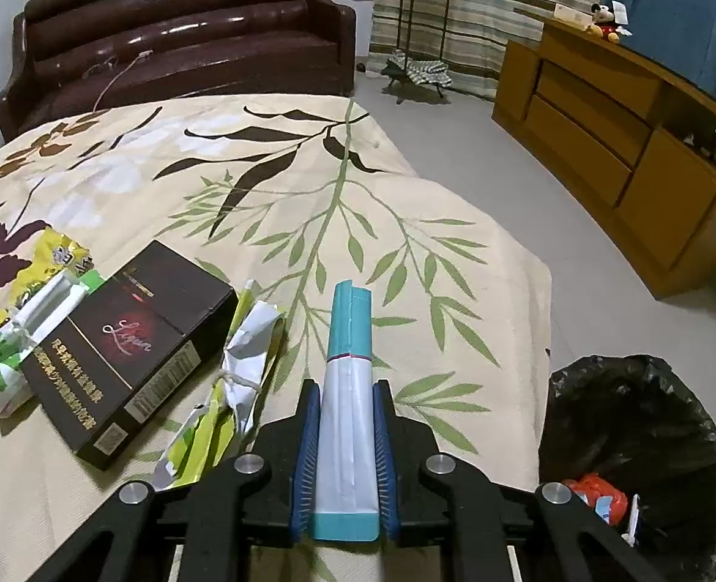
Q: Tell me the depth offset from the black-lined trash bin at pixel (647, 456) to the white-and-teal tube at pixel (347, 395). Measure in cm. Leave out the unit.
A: -15.2
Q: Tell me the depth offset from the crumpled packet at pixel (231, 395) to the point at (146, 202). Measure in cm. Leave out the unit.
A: 9.5
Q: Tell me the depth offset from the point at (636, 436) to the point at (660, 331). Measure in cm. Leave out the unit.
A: 65.0
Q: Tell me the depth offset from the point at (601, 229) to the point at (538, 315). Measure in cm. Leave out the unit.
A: -105.8
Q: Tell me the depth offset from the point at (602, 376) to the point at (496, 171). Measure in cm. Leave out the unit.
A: 117.9
